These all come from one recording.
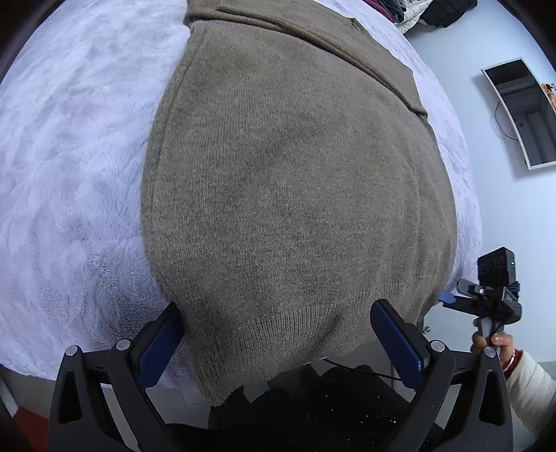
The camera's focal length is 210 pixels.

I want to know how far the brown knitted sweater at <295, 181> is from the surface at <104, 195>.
It comes to 119 millimetres.
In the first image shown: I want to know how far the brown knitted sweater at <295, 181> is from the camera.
I'd estimate 131 millimetres.
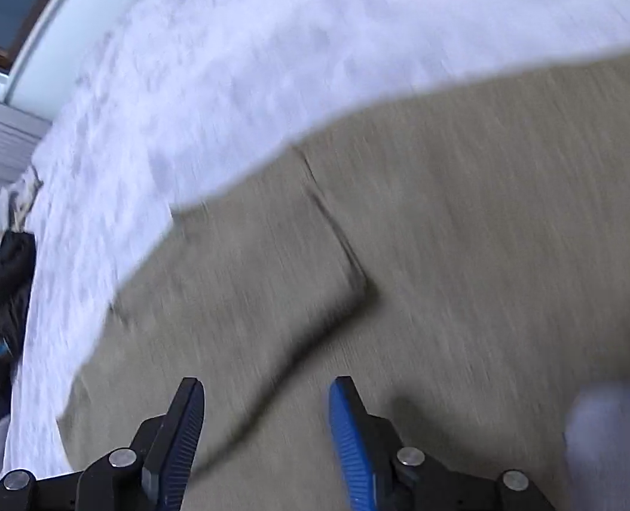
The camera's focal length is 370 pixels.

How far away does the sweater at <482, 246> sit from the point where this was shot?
Looks like 138 millimetres.
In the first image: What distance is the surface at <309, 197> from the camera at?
It's about 134 millimetres away.
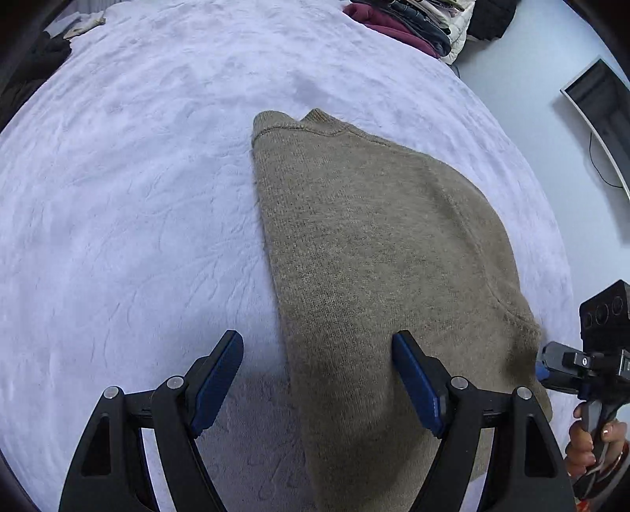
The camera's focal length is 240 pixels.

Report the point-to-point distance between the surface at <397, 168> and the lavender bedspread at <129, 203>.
approx 239 millimetres
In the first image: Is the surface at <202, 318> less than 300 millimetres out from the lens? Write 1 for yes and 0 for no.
1
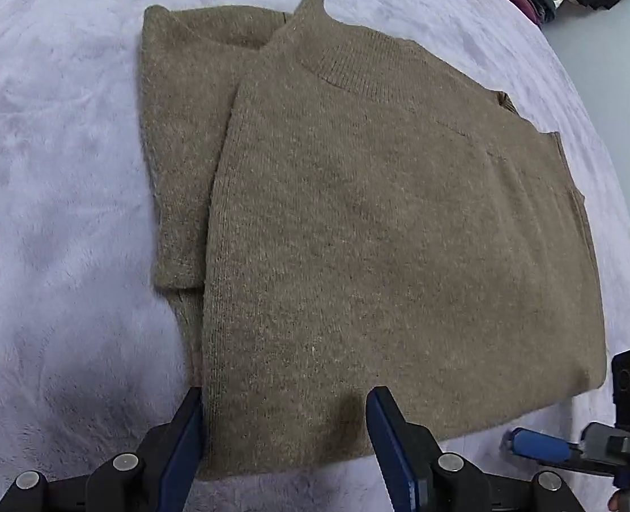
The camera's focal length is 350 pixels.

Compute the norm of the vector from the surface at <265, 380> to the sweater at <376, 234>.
Roughly 87 millimetres.
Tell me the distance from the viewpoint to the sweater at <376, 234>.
I'd estimate 169 millimetres.
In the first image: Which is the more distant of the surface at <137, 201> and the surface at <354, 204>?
the surface at <354, 204>
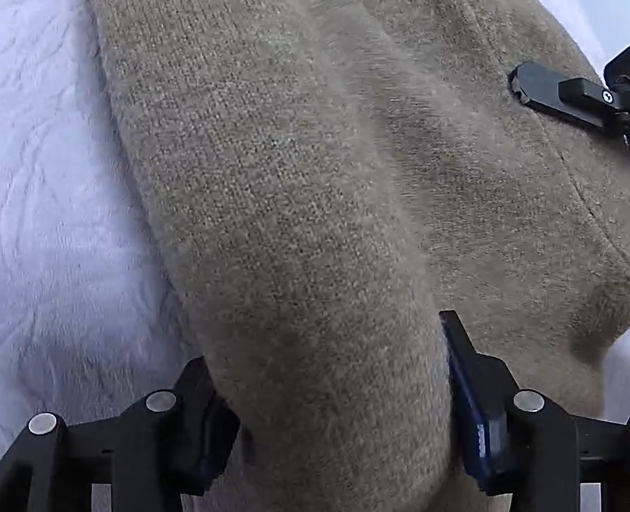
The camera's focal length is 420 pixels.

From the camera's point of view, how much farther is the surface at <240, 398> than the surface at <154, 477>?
My estimate is 36 millimetres.
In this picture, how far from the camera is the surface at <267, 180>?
Depth: 110 millimetres.
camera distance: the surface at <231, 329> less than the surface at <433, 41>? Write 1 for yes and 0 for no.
1
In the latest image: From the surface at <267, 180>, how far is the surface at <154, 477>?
About 78 millimetres, straight-line.
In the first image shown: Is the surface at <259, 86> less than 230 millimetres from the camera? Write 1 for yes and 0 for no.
1
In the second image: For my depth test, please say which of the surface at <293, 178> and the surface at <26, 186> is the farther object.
The surface at <26, 186>, by depth.
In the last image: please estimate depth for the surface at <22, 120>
That's 113 millimetres.
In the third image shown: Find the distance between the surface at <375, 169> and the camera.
Approximately 200 millimetres.
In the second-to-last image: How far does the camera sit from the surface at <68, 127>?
The surface at <68, 127> sits about 127 millimetres away.
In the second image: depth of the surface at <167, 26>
479 millimetres.
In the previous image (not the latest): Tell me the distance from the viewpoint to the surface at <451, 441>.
The camera is 171 millimetres from the surface at <451, 441>.
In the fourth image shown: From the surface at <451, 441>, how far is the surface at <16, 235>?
About 243 millimetres.
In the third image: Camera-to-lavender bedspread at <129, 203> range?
It's about 148 millimetres away.
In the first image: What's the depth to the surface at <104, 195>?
About 93 millimetres.
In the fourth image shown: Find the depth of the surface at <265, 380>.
Around 126 millimetres.
